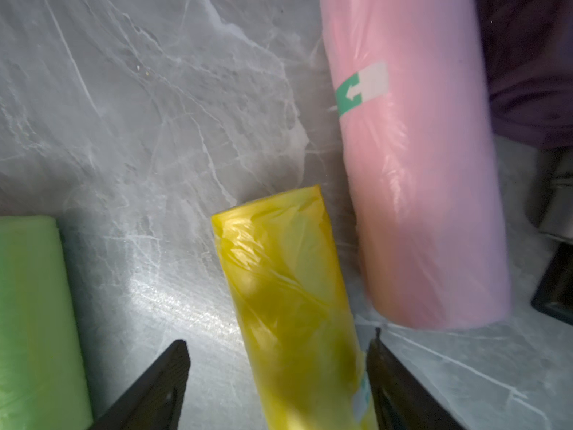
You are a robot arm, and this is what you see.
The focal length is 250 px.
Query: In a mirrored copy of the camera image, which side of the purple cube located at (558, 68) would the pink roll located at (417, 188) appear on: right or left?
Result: Right
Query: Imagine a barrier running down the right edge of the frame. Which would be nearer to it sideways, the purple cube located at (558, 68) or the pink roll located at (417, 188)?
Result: The purple cube
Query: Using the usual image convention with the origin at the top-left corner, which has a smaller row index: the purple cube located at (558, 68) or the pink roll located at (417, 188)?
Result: The purple cube
